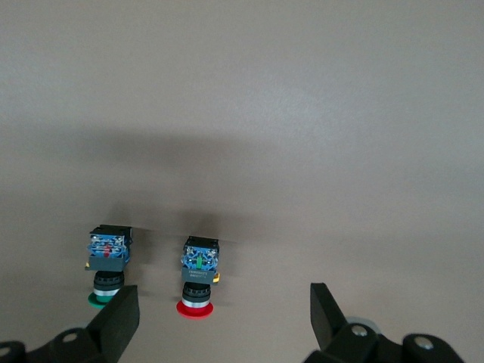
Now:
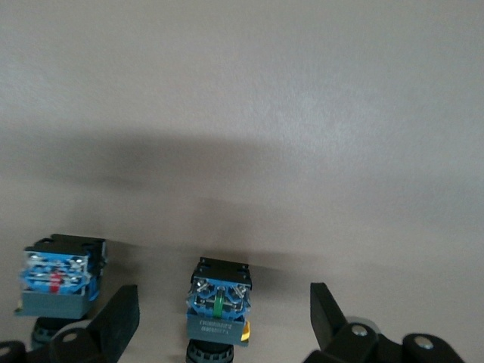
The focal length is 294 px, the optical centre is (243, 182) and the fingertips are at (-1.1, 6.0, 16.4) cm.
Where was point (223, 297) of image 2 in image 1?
[202, 257]
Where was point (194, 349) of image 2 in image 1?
[187, 287]
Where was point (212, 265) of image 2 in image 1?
[195, 239]
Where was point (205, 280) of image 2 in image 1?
[191, 248]
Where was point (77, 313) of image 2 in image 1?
[119, 268]
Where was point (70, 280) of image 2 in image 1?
[115, 250]
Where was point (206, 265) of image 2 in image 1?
[192, 240]
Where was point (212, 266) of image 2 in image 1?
[195, 240]
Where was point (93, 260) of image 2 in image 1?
[126, 238]
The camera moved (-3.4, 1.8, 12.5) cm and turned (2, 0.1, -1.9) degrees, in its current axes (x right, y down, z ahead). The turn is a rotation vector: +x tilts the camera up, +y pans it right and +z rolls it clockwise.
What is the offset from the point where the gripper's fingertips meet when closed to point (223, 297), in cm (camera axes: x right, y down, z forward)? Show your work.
Match in image 1: (202, 257)
Lens distortion: small
Corrected for the turn = (202, 257) rotated by (-2, -0.1, 1.9) degrees = (198, 267)
Parallax in y = 267 - 297 = -30 px
Pixels from centre = 267 - 182 = 85 px
Depth = (focal length * move down - pixels from centre * move ahead) / parallax = (294 * 1.8 - 85 * 12.5) / (-30) = (529.2 - 1062.5) / (-30) = -533.3 / (-30) = 17.8 cm
Right of the camera = (x - centre x) * depth / focal length = (223 - 243) * 17.8 / 294 = -1.2 cm
Down from the camera = (y - centre y) * depth / focal length = (297 - 182) * 17.8 / 294 = 7.0 cm
Offset = (right, down, depth) - fingertips = (-1.2, 7.0, 17.8) - (-1.1, 6.0, 16.4) = (-0.1, 1.0, 1.4) cm
Is that point where the fingertips would close? maybe
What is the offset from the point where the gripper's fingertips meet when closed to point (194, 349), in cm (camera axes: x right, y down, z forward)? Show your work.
Match in image 1: (187, 287)
Lens distortion: small
Corrected for the turn = (187, 287) rotated by (-2, -0.1, 1.9) degrees = (182, 297)
Parallax in y = 297 - 349 = -52 px
Pixels from centre = 297 - 182 = 115 px
Depth = (focal length * move down - pixels from centre * move ahead) / parallax = (294 * 1.8 - 115 * 12.5) / (-52) = (529.2 - 1437.5) / (-52) = -908.3 / (-52) = 17.5 cm
Right of the camera = (x - centre x) * depth / focal length = (194 - 243) * 17.5 / 294 = -2.9 cm
Down from the camera = (y - centre y) * depth / focal length = (349 - 182) * 17.5 / 294 = 9.9 cm
Offset = (right, down, depth) - fingertips = (-2.9, 9.9, 17.5) - (-1.1, 6.0, 16.4) = (-1.8, 3.9, 1.1) cm
Is that point where the fingertips would close? no
